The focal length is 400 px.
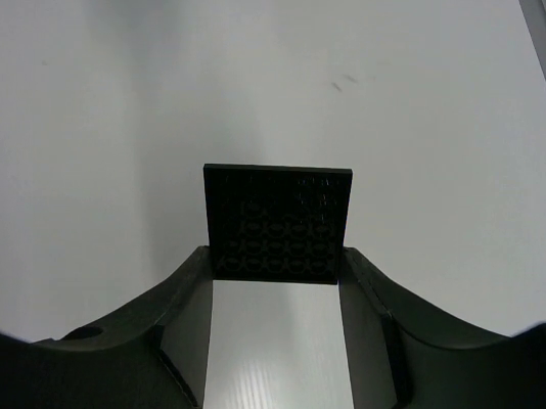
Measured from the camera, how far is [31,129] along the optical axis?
33.6 centimetres

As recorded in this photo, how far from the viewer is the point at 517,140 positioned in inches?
15.35

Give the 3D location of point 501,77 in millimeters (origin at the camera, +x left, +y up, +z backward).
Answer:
(-236, 131, -403)

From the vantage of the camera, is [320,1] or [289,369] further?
[320,1]

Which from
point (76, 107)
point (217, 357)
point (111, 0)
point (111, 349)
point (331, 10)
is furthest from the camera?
point (331, 10)

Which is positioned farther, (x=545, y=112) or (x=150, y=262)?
(x=545, y=112)

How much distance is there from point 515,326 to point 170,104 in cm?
36.5

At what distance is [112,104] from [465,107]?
1.088 feet

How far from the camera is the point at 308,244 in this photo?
14.3cm

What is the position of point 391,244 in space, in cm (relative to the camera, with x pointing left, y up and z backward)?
(-10.4, -3.6, -35.2)

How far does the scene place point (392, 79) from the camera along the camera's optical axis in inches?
15.23

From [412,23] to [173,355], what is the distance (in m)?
0.419

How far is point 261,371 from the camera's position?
1.047 feet

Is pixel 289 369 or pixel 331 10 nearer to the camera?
pixel 289 369

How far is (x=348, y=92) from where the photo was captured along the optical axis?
378 millimetres

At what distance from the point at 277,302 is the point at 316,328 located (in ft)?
0.127

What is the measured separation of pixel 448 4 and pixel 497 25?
0.190 feet

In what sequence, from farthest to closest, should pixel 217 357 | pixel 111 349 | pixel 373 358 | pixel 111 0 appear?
pixel 111 0 > pixel 217 357 > pixel 373 358 > pixel 111 349

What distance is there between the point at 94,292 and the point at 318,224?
0.244 m

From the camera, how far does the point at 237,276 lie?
151 mm

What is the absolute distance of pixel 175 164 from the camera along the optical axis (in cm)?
34.4

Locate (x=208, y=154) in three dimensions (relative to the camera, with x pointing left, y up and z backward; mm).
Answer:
(56, 43, -349)

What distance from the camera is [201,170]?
0.346 meters
